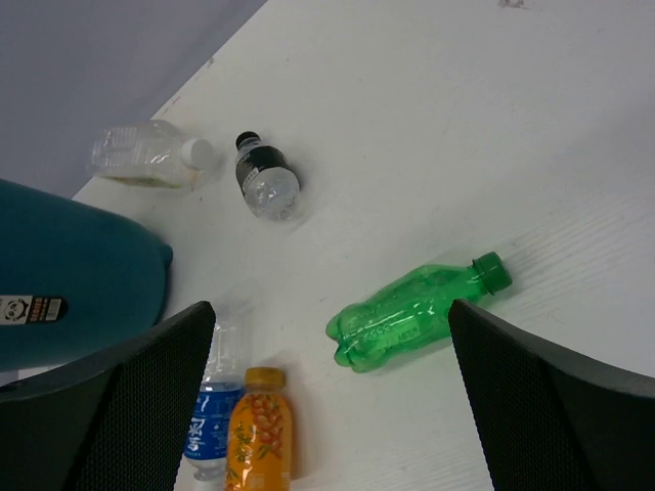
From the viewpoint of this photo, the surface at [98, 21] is 53.8 centimetres away.
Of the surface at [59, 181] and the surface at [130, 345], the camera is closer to the surface at [130, 345].
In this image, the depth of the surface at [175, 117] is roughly 62.4 centimetres.
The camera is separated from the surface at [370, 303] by 34.6 centimetres.
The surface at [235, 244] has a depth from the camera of 51.2 centimetres.
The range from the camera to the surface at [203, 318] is 13.7 centimetres.
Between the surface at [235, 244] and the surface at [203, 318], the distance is 38.5 centimetres.
